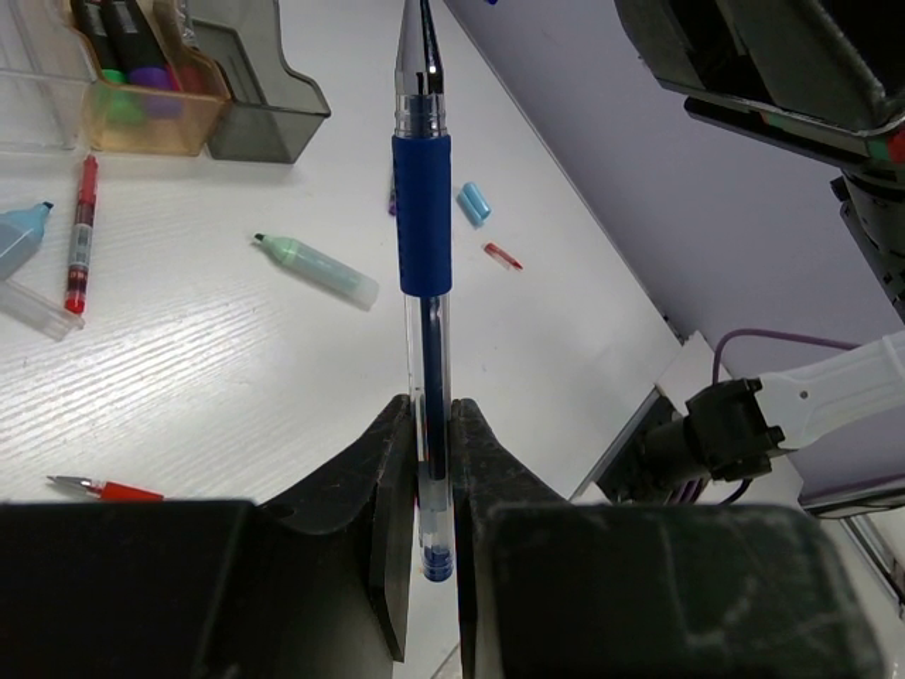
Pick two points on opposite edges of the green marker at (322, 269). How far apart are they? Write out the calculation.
True span ≈ 10.3 cm
Opposite edges: (256, 236), (376, 297)
Span in pixels = sqrt((376 - 256)^2 + (297 - 236)^2) = 135 px
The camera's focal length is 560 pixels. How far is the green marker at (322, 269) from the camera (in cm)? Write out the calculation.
Distance = focal length * true span / span in pixels = 560 * 10.3 / 135 = 42.7 cm
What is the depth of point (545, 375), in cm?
55.5
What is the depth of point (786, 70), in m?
0.095
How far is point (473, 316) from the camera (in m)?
0.527
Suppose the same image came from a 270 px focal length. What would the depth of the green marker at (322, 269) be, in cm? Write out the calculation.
Distance = focal length * true span / span in pixels = 270 * 10.3 / 135 = 20.6 cm
